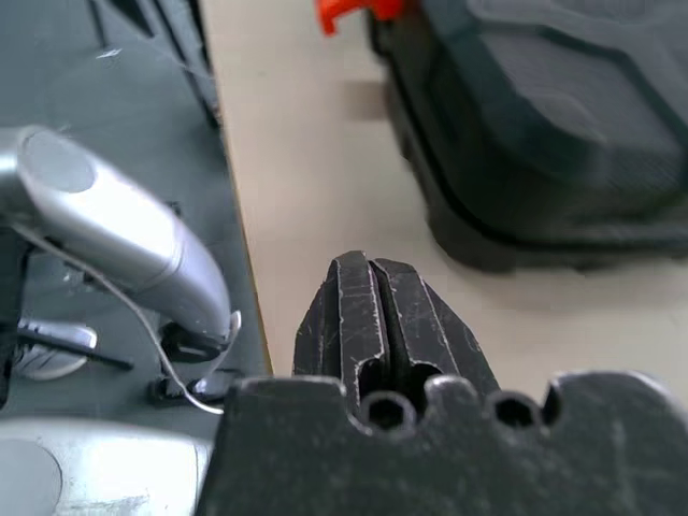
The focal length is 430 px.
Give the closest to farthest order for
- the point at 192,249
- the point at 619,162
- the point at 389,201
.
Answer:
1. the point at 619,162
2. the point at 389,201
3. the point at 192,249

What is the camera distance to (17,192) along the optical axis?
1.033 ft

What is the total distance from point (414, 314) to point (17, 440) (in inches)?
11.36

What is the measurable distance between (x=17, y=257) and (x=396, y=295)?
1.141ft

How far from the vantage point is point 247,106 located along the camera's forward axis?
0.744ft

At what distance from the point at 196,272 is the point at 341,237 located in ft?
1.04

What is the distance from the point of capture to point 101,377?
0.90 meters

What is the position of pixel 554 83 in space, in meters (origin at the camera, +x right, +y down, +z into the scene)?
(0.076, -0.061, 0.151)

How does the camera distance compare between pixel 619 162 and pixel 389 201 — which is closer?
pixel 619 162

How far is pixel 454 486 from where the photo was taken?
0.04 m

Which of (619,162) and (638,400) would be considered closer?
(638,400)

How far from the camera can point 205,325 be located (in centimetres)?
52.1

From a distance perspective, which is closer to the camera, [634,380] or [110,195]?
[634,380]

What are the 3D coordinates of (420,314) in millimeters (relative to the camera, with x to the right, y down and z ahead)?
(13, 10, 70)

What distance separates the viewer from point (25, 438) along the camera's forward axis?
0.25 m

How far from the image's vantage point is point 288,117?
22.4 centimetres

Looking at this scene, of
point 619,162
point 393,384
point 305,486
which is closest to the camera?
point 305,486

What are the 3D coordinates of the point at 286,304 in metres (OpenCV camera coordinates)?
(-0.020, 0.019, 0.158)

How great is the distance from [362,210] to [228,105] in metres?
0.10

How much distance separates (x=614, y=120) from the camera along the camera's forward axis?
0.483ft

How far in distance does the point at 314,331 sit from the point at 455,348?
22 mm

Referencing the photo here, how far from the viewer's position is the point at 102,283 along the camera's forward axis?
0.40 meters
